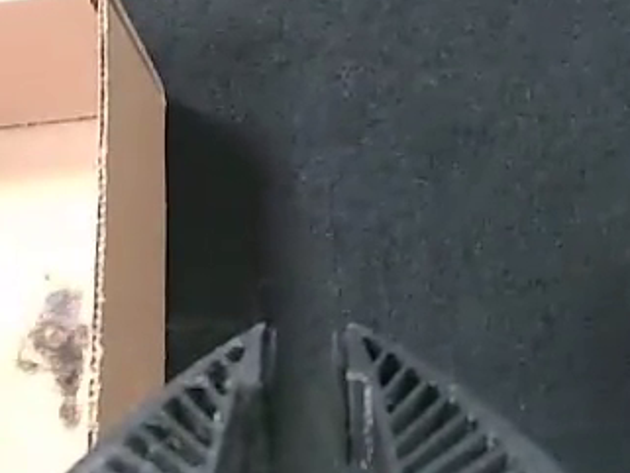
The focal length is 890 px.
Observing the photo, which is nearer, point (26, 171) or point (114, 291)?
point (114, 291)

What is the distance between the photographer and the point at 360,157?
0.242 metres

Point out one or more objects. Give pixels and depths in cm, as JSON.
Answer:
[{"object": "cardboard box", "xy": [128, 230], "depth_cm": 19.3}]

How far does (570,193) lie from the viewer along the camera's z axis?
227 millimetres

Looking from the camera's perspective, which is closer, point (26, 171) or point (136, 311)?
point (136, 311)

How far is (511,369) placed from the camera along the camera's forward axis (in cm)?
21.0

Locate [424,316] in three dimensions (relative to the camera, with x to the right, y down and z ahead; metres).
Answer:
(0.027, 0.020, 0.219)

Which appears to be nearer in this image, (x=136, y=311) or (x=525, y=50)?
(x=136, y=311)

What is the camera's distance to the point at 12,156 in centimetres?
25.8

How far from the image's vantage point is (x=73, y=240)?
24.3 centimetres

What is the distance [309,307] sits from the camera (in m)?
0.226

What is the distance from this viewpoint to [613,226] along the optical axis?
22.1 cm

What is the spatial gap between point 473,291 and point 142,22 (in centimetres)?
13.3

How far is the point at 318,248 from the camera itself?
0.763 ft

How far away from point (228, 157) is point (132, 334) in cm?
7.8

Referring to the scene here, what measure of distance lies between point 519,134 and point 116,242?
0.370 feet

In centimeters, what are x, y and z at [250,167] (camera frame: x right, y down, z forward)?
(-1.8, -1.9, 24.7)

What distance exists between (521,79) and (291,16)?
2.81 inches
